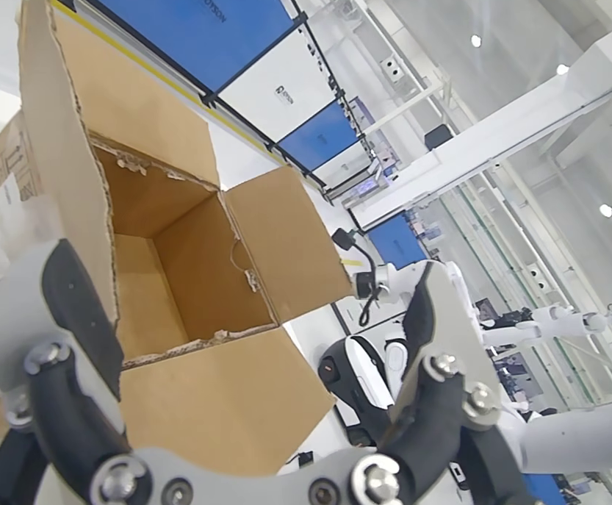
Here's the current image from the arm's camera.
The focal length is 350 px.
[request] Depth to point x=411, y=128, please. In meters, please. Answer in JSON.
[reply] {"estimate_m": 6.41}
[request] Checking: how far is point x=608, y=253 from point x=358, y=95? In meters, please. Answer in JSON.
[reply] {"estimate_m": 4.66}
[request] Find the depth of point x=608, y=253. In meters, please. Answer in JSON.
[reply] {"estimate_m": 5.89}
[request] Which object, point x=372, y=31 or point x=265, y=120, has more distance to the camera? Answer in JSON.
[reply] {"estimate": "point x=372, y=31"}
